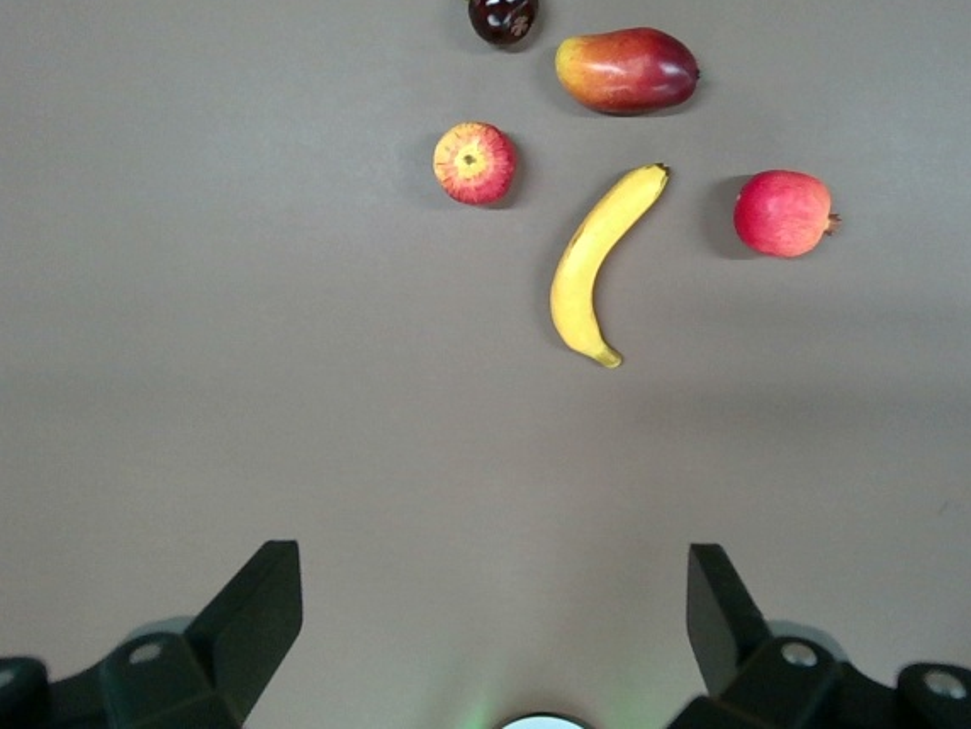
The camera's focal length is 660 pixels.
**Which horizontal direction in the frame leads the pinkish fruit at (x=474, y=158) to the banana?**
Right

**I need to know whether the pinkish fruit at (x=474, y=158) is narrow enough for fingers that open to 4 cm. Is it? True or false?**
False

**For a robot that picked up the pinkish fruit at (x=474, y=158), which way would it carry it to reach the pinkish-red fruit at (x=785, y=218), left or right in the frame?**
Right

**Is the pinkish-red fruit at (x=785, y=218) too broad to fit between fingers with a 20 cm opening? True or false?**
False

